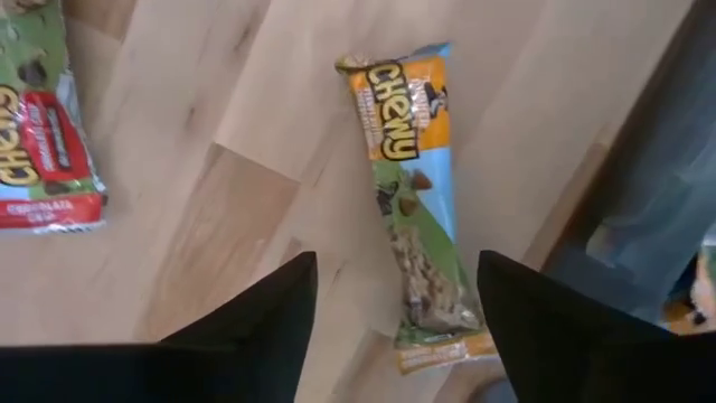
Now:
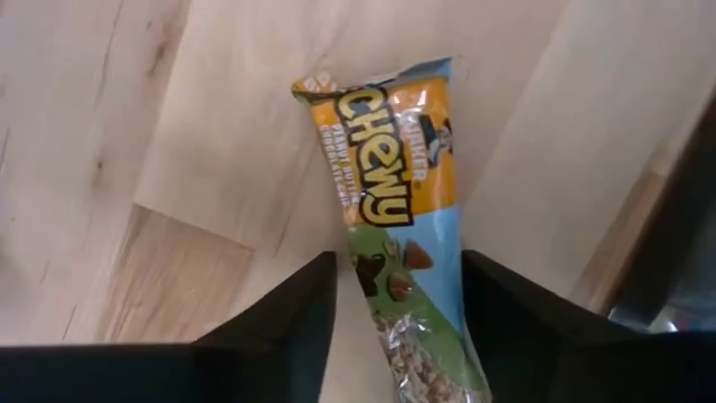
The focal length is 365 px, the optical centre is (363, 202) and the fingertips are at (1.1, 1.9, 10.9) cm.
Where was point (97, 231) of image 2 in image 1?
[184, 161]
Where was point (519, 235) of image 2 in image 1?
[499, 184]
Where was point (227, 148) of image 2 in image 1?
[284, 106]
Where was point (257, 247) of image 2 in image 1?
[302, 181]
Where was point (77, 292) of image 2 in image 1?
[163, 208]
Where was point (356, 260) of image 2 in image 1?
[377, 188]
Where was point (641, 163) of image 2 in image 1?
[591, 136]
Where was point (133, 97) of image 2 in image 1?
[222, 64]
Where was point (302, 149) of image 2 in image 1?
[340, 109]
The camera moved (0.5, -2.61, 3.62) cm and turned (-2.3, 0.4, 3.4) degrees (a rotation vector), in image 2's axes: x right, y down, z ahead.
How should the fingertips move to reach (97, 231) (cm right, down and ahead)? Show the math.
Same point in image 1: (184, 161)
Lens distortion: small
With the camera's turn undone = (184, 161) rotated by (2.3, -0.4, -3.4) degrees = (177, 157)
Parallax in x = 177 - 97 = 80 px
Pixels from centre = 177 - 363 = -186 px
Depth = (focal length * move right - pixels from centre * move ahead) / parallax = (365 * 0.5 - (-186) * 3.62) / 80 = (182.5 - (-673.32)) / 80 = 855.82 / 80 = 10.7 cm
Right of the camera = (x - centre x) * depth / focal length = (97 - 363) * 10.7 / 365 = -7.8 cm
Down from the camera = (y - centre y) * depth / focal length = (231 - 202) * 10.7 / 365 = 0.9 cm
From the fingertips = (right, down, depth) - fingertips = (-7.8, 0.9, 10.7) - (1.1, 1.9, 10.9) = (-8.9, -1.0, -0.2) cm
Between the fingers? no
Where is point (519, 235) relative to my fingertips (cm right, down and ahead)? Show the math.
Same point in image 1: (499, 184)
Lens distortion: small
With the camera's turn undone = (499, 184) rotated by (2.3, -0.4, -3.4) degrees = (495, 161)
Parallax in y = 161 - 235 = -74 px
Pixels from centre = 161 - 202 = -41 px
Depth = (focal length * move down - pixels from centre * move ahead) / parallax = (365 * (-2.61) - (-41) * 3.62) / (-74) = (-952.65 - (-148.42)) / (-74) = -804.23 / (-74) = 10.9 cm
Right of the camera = (x - centre x) * depth / focal length = (519 - 363) * 10.9 / 365 = 4.7 cm
Down from the camera = (y - centre y) * depth / focal length = (235 - 202) * 10.9 / 365 = 1.0 cm
From the fingertips = (right, down, depth) - fingertips = (4.7, 1.0, 10.9) - (1.1, 1.9, 10.9) = (3.6, -0.9, 0.0) cm
Between the fingers? maybe
